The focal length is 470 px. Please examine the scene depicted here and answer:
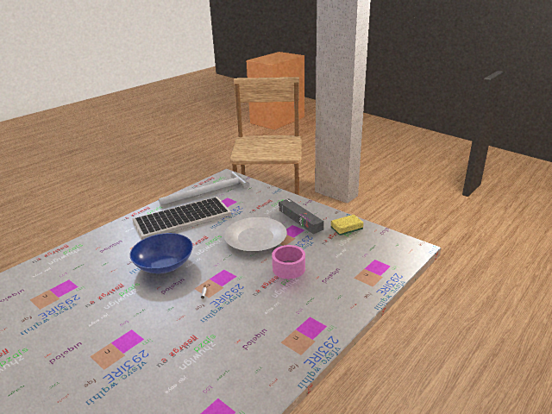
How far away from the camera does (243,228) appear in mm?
1478

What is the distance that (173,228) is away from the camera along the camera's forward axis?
1480mm

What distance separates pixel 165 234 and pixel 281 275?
0.380 metres

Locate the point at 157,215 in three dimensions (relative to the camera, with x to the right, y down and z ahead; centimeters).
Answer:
(-39.3, 2.7, 154.6)

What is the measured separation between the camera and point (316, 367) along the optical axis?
99.2 centimetres

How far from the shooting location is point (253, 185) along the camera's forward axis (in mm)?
1757

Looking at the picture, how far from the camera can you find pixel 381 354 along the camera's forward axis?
206.1cm

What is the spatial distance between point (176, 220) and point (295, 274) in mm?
479

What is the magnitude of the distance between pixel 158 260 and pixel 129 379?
16.42 inches

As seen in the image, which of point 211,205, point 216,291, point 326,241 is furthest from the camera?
point 211,205

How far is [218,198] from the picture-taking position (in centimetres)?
163.9

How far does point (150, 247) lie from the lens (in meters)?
1.369

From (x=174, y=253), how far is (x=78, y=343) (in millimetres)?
379

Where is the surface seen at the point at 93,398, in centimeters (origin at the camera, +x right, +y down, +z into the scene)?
(-36.8, 38.6, 94.2)

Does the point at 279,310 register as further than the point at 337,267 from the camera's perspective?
No

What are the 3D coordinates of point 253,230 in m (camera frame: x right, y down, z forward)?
(-0.072, 0.075, 1.468)

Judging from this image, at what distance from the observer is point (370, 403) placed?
6.048 ft

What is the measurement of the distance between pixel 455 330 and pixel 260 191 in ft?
3.898

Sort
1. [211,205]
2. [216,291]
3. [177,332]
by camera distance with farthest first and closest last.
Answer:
[211,205], [216,291], [177,332]

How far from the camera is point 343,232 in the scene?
143.4 centimetres

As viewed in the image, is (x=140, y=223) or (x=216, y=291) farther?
(x=140, y=223)

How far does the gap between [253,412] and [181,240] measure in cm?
60.6
